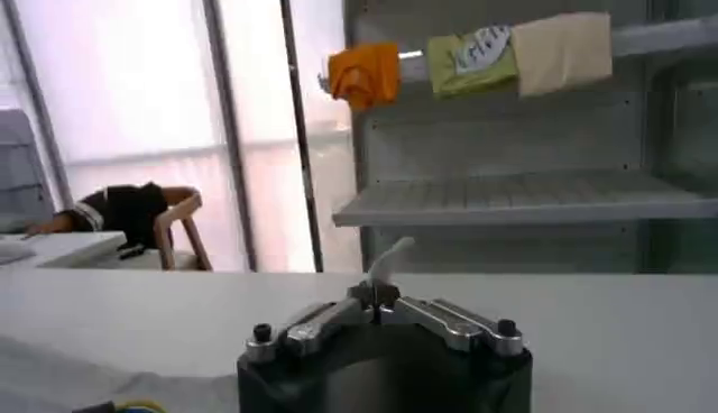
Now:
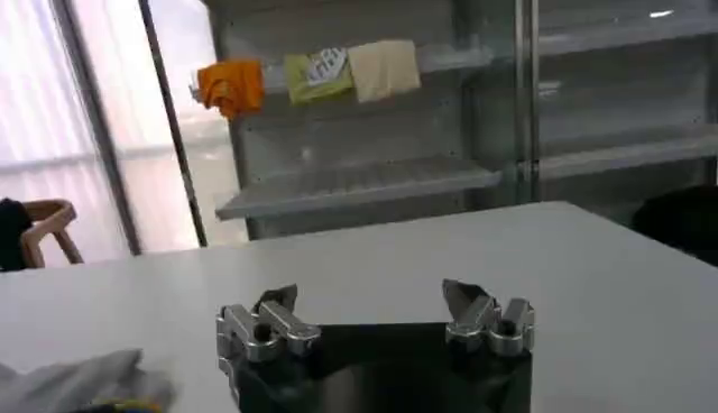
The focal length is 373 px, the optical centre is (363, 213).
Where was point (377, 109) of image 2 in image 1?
[529, 108]
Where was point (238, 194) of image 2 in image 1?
[354, 198]
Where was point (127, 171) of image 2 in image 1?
[250, 164]
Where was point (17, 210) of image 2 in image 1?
[157, 193]
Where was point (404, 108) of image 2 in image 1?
[565, 107]
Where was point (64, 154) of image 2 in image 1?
[197, 144]
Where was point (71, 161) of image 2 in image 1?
[202, 151]
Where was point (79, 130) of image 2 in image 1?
[212, 123]
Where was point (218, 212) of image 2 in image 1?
[333, 217]
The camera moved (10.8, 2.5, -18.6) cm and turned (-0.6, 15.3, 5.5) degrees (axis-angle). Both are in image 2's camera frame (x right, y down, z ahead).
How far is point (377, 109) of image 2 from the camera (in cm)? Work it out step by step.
Match in image 1: (529, 108)
Lens distortion: small
With the camera's turn undone = (529, 108) rotated by (0.6, -15.3, -5.5) degrees = (411, 102)
Parallax in x = 411 - 377 = 34 px
Pixels from centre = 411 - 363 = 48 px
Depth = (focal length * move right - pixels from centre * move ahead) / parallax = (373 * 10.8 - 48 * (-18.6)) / 34 = (4028.4 - (-892.8)) / 34 = 4921.2 / 34 = 144.7 cm
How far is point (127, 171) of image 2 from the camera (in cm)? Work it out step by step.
Match in image 1: (250, 164)
Lens distortion: small
With the camera's turn undone = (250, 164) rotated by (0.6, -15.3, -5.5) degrees = (123, 171)
Parallax in x = 123 - 127 = -4 px, too small to triangulate
Depth by eye: about 176.0 cm
